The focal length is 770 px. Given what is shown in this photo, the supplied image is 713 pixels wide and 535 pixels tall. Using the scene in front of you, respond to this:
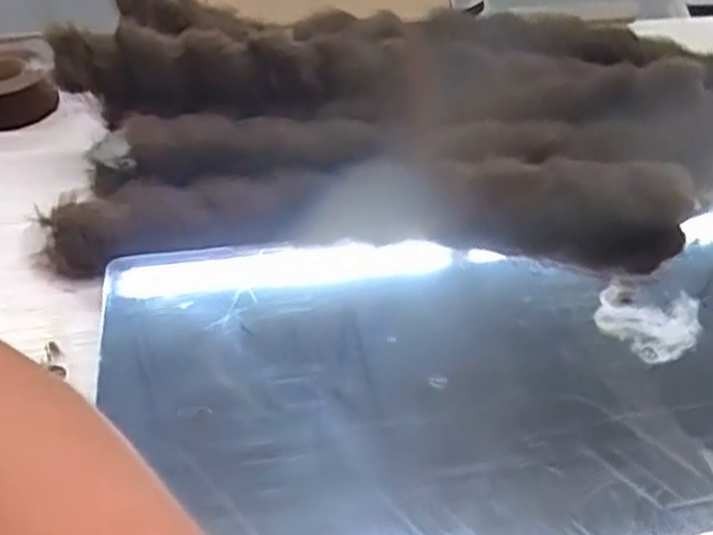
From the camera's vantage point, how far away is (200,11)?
0.69m

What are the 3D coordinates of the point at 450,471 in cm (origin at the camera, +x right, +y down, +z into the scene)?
(4.4, 9.6, 36.3)

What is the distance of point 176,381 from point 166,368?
1.1 cm

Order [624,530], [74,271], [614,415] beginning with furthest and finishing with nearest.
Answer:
[74,271]
[614,415]
[624,530]

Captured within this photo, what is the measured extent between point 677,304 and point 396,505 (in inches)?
8.05

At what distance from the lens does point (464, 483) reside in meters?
0.36

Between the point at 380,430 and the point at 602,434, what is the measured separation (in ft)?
0.36

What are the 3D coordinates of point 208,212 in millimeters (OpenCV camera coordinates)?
(-92, -34, 480)

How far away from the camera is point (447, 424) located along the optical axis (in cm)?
38.4

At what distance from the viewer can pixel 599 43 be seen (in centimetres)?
56.0

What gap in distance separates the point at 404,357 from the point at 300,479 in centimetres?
8.6

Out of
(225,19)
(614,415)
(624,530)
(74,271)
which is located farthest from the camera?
(225,19)

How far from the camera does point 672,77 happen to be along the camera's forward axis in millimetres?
511

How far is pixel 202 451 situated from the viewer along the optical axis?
0.37 meters

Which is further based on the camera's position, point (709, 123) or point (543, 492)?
point (709, 123)

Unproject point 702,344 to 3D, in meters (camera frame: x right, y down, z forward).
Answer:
(0.193, 0.043, 0.425)

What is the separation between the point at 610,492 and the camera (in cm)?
35.7

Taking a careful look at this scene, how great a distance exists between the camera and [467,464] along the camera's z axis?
365 millimetres

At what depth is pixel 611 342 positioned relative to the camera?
433 millimetres

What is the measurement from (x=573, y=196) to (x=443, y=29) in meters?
0.15

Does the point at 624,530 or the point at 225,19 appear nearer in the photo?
the point at 624,530

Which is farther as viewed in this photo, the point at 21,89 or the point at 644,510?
the point at 21,89

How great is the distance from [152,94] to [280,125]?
3.31 inches
